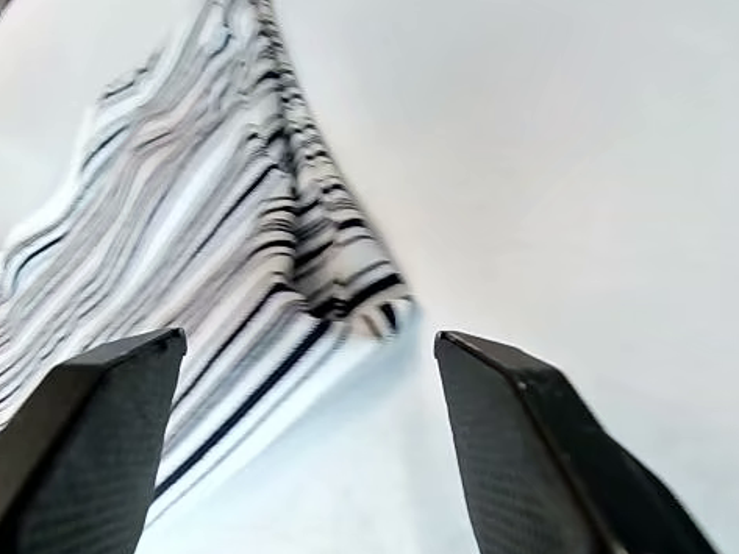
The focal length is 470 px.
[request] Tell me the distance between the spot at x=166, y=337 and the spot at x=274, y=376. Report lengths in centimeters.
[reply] approx. 5.7 cm
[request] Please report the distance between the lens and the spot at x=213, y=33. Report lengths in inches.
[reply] approx. 11.0 in
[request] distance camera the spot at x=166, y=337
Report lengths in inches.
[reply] approx. 3.5 in
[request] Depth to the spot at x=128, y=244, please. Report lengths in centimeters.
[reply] approx. 24.3 cm
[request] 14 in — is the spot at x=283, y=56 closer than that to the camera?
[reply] yes
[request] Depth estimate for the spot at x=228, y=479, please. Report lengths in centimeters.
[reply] approx. 15.0 cm
